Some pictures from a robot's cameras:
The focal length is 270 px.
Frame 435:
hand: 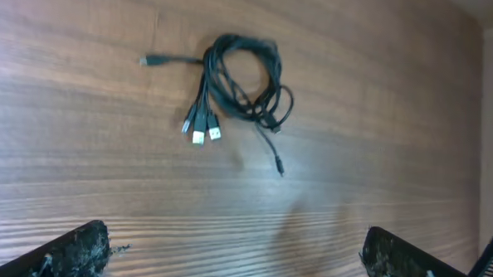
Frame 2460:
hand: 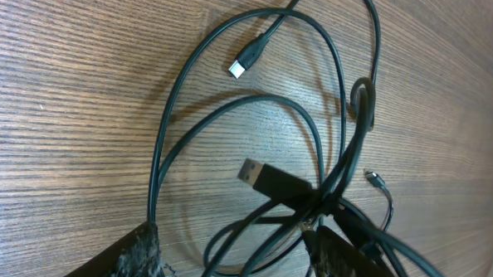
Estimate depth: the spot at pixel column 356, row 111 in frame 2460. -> It's about 220 mm away.
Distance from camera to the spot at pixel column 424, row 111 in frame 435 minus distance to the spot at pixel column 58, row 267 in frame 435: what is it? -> The gap is 549 mm.
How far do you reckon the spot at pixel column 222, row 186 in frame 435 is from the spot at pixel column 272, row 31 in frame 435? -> They're about 223 mm apart.
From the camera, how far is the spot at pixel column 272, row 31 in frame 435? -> Approximately 377 mm.
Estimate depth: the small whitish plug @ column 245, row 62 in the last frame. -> 148 mm or so.
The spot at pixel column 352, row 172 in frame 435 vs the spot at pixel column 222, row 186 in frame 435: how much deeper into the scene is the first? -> That's about 140 mm.
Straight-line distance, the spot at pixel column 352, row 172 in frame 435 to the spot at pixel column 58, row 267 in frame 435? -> About 465 mm apart.
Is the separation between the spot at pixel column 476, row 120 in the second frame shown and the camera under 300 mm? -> no
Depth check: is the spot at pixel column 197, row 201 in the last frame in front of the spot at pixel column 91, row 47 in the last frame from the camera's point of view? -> no
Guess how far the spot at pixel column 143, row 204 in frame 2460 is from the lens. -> 143 mm from the camera.
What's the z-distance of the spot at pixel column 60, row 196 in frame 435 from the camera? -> Somewhere near 238 mm.
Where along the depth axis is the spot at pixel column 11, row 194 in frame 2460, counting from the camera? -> It's about 109 mm away.
